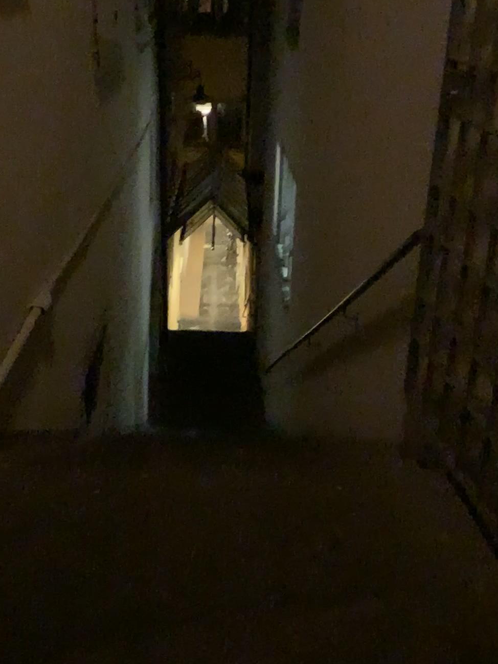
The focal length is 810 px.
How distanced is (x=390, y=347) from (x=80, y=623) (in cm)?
259

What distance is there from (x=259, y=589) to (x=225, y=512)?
31cm

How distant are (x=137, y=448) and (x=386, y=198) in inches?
84.6

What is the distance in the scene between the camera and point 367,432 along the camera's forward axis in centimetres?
417

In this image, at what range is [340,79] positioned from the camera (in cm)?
447

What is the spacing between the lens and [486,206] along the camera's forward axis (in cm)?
231

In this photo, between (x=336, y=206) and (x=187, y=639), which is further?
(x=336, y=206)

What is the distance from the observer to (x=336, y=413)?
14.5ft

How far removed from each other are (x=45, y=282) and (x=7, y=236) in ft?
2.53

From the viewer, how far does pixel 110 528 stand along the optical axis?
216 cm

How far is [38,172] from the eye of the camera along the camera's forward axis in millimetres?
3762

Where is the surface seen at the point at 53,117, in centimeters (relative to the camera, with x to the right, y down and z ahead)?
(-97, -106, 398)

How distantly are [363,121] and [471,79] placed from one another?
1757mm

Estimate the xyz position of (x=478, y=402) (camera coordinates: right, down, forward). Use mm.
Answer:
(660, 200, 2368)

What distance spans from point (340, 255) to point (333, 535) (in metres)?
2.53

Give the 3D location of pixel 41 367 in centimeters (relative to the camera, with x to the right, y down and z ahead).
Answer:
(-103, 18, 405)

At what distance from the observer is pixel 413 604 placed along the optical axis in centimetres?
195

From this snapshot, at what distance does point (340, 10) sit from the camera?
4529 millimetres

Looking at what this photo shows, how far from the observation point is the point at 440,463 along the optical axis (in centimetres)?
261
